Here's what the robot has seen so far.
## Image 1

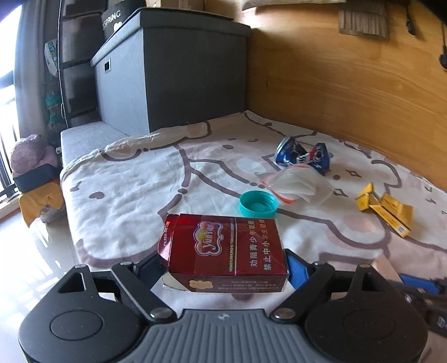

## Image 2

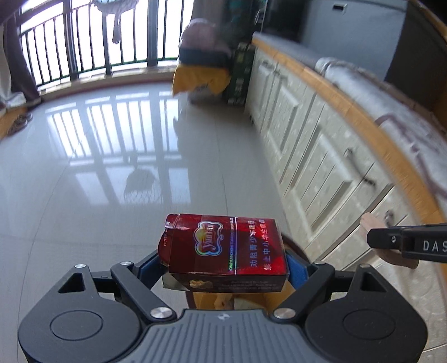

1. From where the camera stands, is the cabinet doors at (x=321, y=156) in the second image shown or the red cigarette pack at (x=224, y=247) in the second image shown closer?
red cigarette pack
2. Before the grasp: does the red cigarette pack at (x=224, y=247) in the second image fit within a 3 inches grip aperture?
yep
